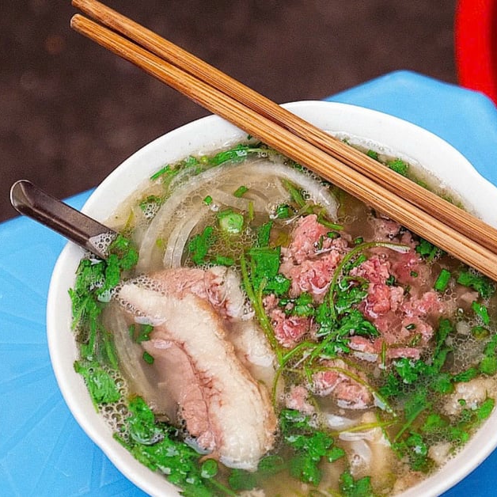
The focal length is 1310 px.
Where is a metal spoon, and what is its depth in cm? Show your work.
Pixel: (61, 218)
Endpoints: (12, 188), (108, 244)
Size in pixels = √((108 − 12)² + (244 − 188)²) = 111 px
True size ≈ 3.5 cm
Depth = focal length × true size / size in pixels = 1310 × 3.5 / 111 = 41.3 cm
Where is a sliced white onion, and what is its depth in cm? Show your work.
Pixel: (216, 190)
Endpoints: (140, 237), (309, 175)
Size in pixels = √((309 − 140)² + (237 − 175)²) = 180 px
True size ≈ 6.4 cm
Depth = focal length × true size / size in pixels = 1310 × 6.4 / 180 = 46.6 cm
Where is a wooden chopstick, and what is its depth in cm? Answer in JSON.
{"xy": [385, 200], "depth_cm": 42.9}
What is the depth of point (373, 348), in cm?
42.8
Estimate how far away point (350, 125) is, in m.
0.46
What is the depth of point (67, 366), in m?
0.40
